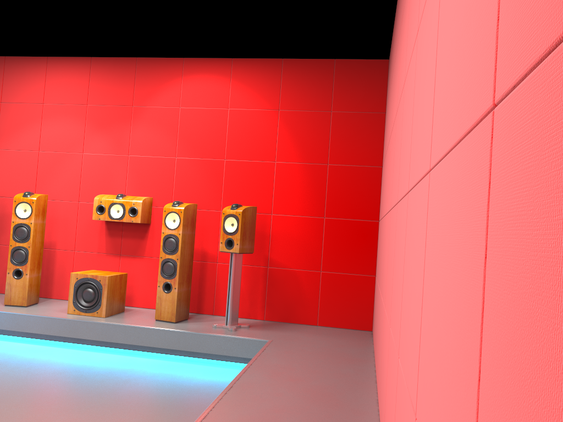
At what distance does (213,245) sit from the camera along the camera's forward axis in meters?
4.69

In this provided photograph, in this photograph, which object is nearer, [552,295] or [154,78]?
[552,295]

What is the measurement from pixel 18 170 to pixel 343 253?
346 centimetres

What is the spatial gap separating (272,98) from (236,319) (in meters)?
2.09

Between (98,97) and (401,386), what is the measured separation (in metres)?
4.56

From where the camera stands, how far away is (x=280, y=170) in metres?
4.62

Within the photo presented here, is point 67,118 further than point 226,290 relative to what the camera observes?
Yes

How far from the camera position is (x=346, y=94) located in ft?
14.9

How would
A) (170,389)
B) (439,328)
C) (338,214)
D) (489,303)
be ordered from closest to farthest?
1. (489,303)
2. (439,328)
3. (170,389)
4. (338,214)

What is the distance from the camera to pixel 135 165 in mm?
4871

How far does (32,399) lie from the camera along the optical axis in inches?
114

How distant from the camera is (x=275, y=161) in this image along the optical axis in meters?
4.64

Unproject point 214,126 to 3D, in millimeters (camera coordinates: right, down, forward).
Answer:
(-657, -828, 4755)

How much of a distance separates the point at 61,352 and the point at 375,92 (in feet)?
11.5

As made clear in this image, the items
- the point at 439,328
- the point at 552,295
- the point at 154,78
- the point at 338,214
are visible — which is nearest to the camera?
the point at 552,295

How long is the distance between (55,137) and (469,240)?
5.20m

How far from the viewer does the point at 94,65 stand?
197 inches

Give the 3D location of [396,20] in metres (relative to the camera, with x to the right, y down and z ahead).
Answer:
(0.80, -1.33, 3.40)

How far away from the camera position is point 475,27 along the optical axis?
2.05ft

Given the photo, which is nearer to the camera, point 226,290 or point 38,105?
point 226,290

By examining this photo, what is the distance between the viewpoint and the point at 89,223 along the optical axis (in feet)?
16.2

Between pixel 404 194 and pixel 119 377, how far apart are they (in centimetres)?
266

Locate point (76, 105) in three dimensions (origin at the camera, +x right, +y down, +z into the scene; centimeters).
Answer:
(-211, -108, 502)
